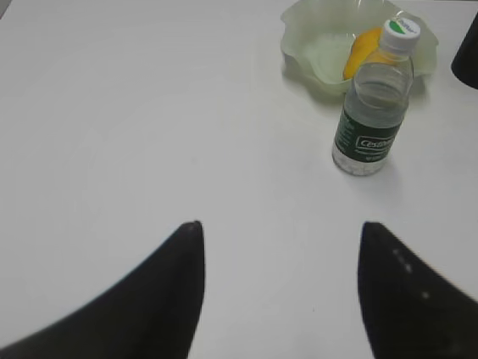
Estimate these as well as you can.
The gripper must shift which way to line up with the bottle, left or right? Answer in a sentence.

To reach the bottle, the hand has to go right.

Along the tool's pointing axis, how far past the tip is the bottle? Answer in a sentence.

Ignoring sideways offset, the bottle is ahead of the fingertips along the tool axis by 27.1 cm.

